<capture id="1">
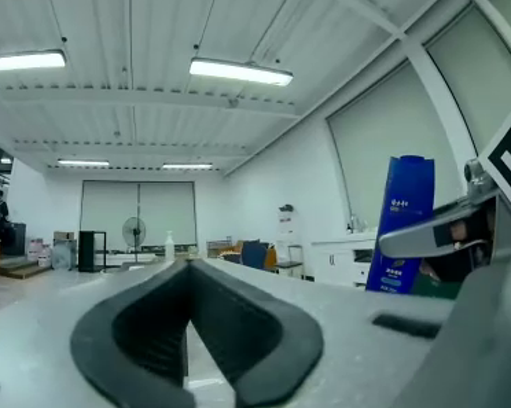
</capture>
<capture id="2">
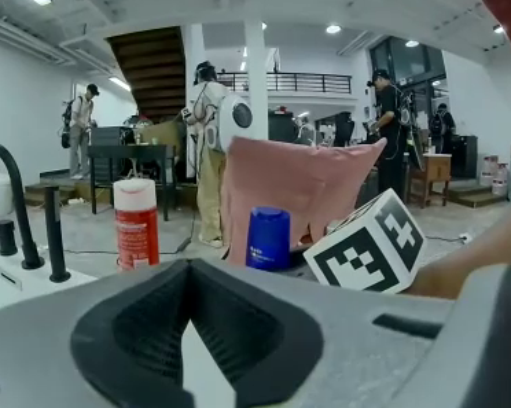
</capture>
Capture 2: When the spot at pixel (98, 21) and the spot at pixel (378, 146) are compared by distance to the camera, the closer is the spot at pixel (378, 146).
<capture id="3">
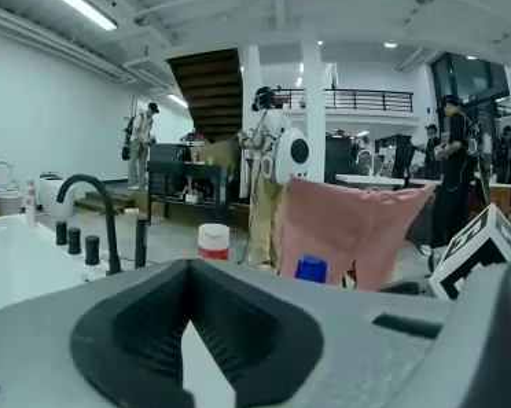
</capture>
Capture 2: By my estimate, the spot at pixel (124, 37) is 2.21 m from the camera.
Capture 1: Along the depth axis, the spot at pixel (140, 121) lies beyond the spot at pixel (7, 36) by 2.32 m.
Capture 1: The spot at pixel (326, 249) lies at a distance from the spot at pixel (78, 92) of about 3.87 m.
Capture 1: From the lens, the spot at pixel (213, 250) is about 5.92 m away.
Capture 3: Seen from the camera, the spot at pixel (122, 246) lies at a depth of 1.86 m.
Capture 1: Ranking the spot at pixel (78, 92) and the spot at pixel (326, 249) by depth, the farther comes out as the spot at pixel (326, 249).
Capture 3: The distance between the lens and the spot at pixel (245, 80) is 2.93 m.
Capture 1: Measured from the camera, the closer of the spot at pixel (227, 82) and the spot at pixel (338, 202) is the spot at pixel (227, 82).
